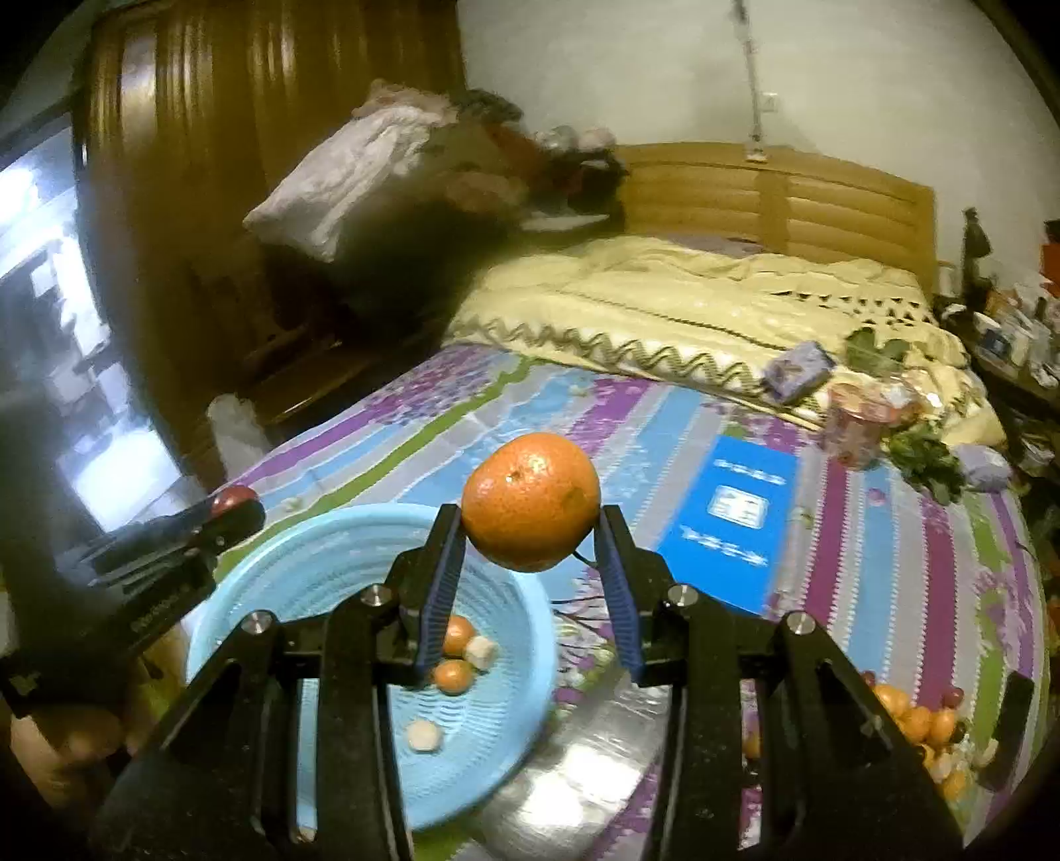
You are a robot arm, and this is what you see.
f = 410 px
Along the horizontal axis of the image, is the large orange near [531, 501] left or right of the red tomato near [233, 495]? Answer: Right
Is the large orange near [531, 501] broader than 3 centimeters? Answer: Yes
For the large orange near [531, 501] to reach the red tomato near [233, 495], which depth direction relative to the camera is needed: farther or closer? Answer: Farther
